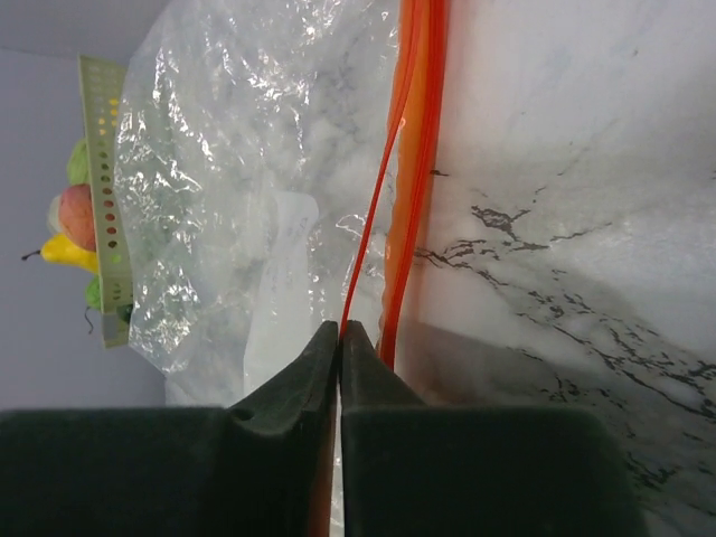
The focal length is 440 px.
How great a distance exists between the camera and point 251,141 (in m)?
0.267

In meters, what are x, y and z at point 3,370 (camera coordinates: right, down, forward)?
(-0.539, 0.151, 0.655)

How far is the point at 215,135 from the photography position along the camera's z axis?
0.339 m

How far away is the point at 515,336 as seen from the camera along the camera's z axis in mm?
108

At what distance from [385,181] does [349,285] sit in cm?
4.5

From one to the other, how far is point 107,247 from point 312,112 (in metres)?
0.294

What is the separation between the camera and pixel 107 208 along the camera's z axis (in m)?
0.412

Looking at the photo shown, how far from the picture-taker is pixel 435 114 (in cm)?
12.5

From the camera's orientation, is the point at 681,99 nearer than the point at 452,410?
No

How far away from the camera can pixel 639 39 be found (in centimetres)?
7.9

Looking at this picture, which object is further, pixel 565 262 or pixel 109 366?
pixel 109 366

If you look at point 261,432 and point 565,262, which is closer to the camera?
point 261,432

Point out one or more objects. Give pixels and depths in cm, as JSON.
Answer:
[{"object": "zipper", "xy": [420, 134], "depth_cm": 12.7}, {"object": "food", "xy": [73, 215], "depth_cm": 41.1}]

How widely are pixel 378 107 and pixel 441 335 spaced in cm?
8.0

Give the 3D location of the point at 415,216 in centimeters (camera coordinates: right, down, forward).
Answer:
(1.7, -1.6, 13.3)

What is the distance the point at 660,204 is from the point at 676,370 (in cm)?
3.0

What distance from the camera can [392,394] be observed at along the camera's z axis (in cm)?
8.3

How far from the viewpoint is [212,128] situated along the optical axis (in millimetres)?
342
